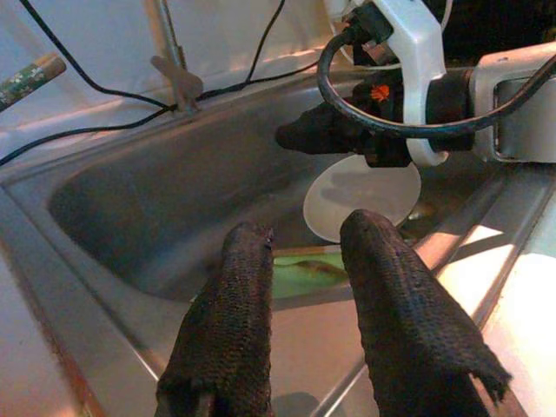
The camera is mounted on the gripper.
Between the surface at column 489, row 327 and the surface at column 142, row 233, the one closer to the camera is the surface at column 489, row 327.
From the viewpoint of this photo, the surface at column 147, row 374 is 11.9 cm away.
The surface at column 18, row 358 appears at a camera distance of 14.0 cm.
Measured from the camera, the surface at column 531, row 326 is 12.1 cm away.
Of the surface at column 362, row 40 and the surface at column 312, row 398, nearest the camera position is the surface at column 312, row 398.
